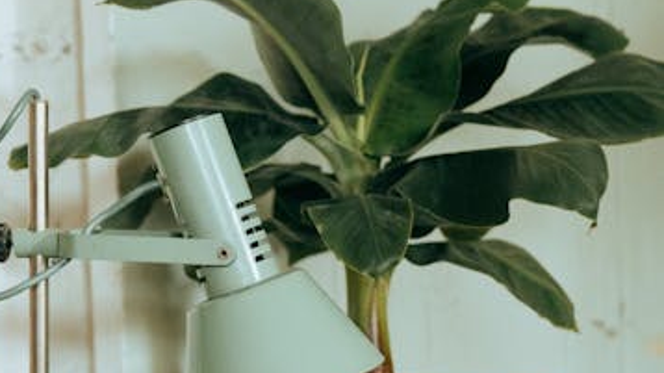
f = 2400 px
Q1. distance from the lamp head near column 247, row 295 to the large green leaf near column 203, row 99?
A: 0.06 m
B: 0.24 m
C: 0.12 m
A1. B

